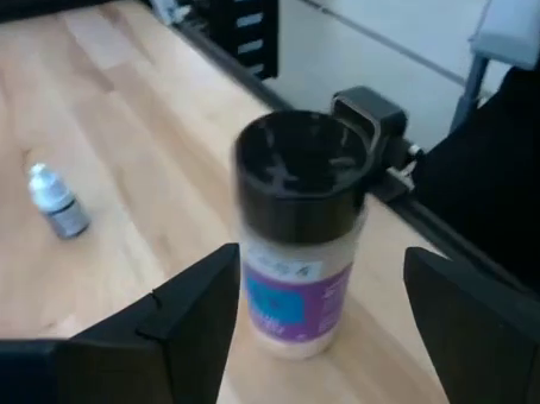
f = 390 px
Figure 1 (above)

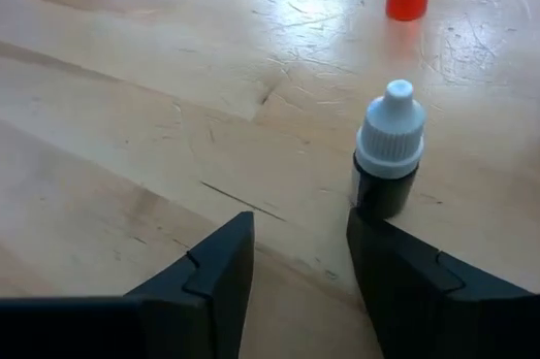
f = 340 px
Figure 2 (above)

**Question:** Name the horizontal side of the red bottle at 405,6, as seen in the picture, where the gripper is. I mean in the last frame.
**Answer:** left

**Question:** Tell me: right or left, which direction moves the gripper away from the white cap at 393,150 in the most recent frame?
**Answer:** left

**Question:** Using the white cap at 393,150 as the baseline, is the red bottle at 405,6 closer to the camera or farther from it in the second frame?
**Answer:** farther

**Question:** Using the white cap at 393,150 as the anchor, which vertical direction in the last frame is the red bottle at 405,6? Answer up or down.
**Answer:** up

